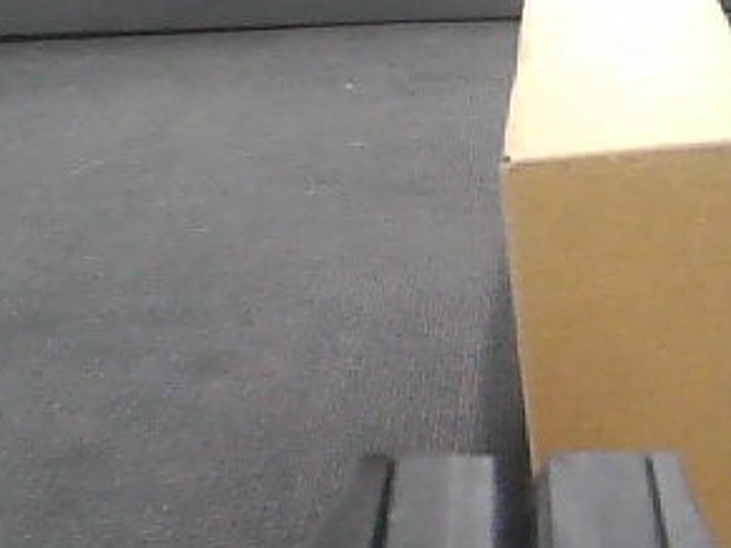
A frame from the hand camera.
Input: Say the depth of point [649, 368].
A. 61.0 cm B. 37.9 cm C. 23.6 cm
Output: C
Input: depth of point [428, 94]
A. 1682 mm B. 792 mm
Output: B
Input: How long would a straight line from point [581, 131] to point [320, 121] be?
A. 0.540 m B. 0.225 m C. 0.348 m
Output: A
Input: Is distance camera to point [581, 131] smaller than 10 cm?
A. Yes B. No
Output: B
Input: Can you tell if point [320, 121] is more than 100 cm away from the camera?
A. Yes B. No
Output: B
